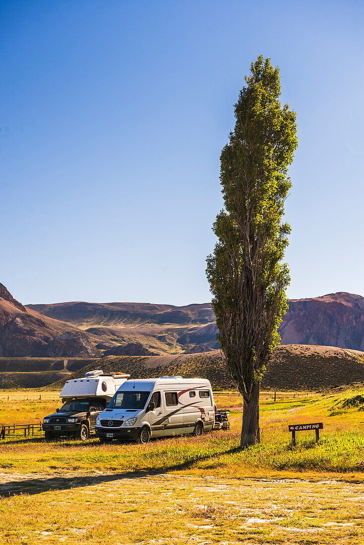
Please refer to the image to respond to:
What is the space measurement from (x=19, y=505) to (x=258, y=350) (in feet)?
32.4

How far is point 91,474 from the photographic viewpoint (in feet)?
40.0

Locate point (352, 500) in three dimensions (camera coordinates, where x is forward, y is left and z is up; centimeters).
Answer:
(802, -305, -408)

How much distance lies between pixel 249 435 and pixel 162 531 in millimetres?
9899

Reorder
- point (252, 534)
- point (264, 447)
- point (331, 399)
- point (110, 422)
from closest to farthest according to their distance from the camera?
point (252, 534)
point (264, 447)
point (110, 422)
point (331, 399)

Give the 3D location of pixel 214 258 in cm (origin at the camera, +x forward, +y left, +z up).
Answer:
(1708, -124, 52)

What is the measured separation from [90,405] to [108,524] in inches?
630

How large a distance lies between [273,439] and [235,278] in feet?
20.2

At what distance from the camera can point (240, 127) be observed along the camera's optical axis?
17.7 meters

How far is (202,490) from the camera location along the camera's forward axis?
9484 millimetres

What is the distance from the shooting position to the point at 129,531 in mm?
6465

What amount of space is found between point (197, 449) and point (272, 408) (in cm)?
3084

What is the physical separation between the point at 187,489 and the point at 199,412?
12.3 metres

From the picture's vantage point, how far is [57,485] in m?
10.5

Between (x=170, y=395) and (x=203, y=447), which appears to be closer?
(x=203, y=447)

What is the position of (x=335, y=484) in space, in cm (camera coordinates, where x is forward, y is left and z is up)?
(991, -340, -469)

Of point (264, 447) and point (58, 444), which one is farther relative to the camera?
point (58, 444)

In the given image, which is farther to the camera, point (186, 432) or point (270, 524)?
point (186, 432)

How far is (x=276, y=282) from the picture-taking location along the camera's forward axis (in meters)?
16.9

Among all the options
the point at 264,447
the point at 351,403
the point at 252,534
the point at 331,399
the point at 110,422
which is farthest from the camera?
the point at 331,399

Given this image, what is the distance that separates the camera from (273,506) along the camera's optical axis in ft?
25.3

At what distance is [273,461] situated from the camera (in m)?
12.9

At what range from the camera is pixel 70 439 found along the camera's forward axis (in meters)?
21.2
